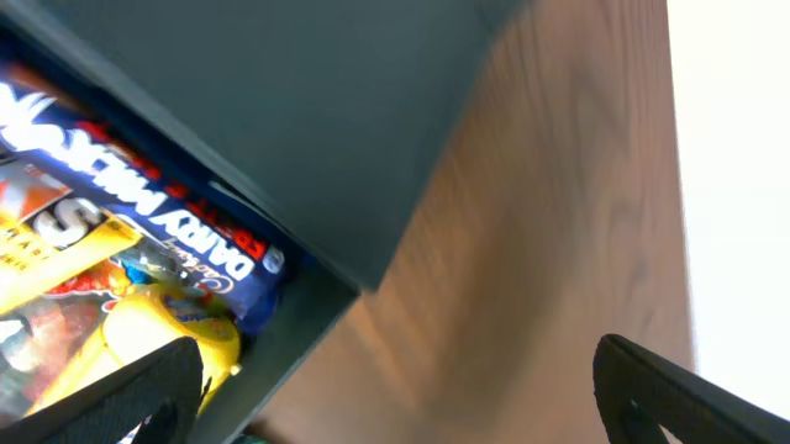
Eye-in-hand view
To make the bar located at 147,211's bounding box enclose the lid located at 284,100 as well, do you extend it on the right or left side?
right
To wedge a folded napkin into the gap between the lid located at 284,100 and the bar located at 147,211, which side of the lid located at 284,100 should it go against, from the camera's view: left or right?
left
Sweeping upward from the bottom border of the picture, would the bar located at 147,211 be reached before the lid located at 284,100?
yes
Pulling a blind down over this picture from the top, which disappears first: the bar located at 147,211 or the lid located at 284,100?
the lid
